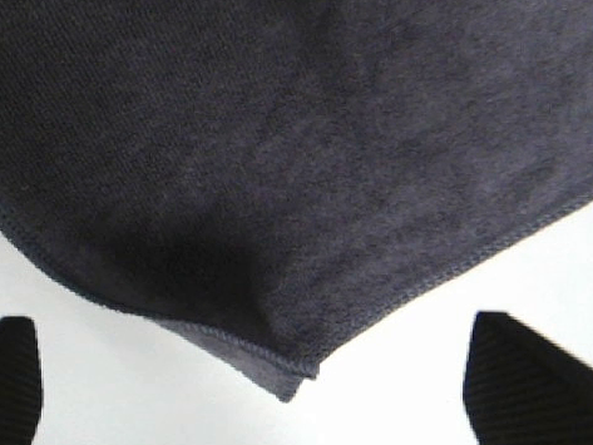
Is pixel (287, 58) nearer to the point the photo was taken from than pixel (146, 367)? Answer: yep
What's the depth to pixel (518, 311)? (Unit: inches) Just the number. Answer: 9.5
Judge whether pixel (31, 354) lies more than 7 inches away from the camera. Answer: nope
Distance of pixel (518, 311) relative to pixel (551, 291)? (Unit: inches) Just the number. Answer: 0.6
What's the distance from my viewpoint to pixel (400, 255)? (Unit: inches) Just the number. Answer: 8.5
How far is pixel (380, 278) from where the picture was taken? (Unit: inches) Just the number. Answer: 8.6
distance camera pixel (551, 291)
(Unit: inches) Just the number. Answer: 9.5
How far is pixel (31, 354) from pixel (146, 367)? (Unit: inches) Just the number. Answer: 4.0
